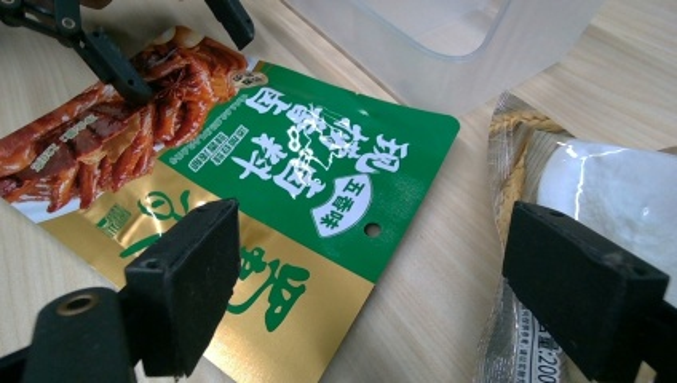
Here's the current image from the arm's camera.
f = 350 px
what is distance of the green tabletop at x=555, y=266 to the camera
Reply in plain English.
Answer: I can't tell, because I don't see any green tabletop.
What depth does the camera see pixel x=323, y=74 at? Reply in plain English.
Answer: The z-distance from the camera to pixel x=323, y=74 is 242 millimetres.
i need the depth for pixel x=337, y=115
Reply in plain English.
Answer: The distance between the camera and pixel x=337, y=115 comes out to 202 millimetres.
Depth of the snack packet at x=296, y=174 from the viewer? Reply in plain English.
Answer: The snack packet at x=296, y=174 appears at a camera distance of 179 millimetres.
